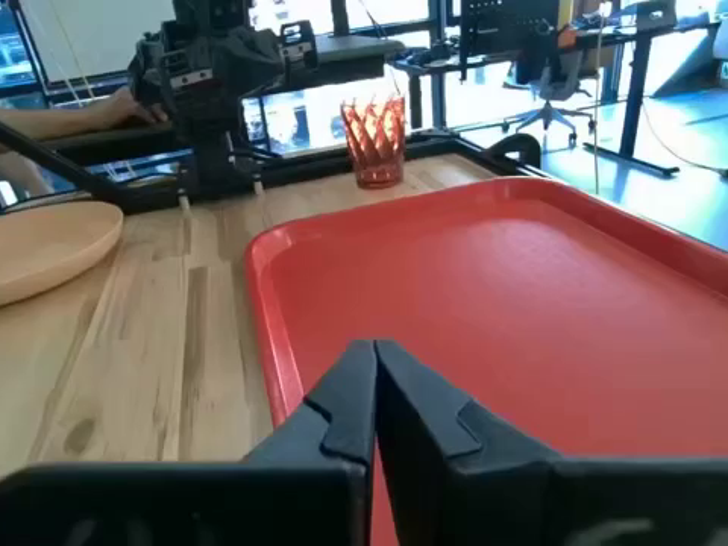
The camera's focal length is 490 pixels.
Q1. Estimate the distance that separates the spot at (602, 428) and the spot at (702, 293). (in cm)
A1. About 17.6cm, straight-line.

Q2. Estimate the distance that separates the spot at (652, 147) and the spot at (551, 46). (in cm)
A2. About 140.3cm, straight-line.

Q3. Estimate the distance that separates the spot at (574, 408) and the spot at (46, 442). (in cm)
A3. About 33.0cm, straight-line.

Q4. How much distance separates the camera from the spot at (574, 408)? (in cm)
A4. The depth is 29.4cm.

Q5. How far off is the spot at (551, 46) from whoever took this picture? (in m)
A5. I'd estimate 2.392m.

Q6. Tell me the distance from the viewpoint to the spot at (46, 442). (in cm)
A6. I'd say 30.3cm.

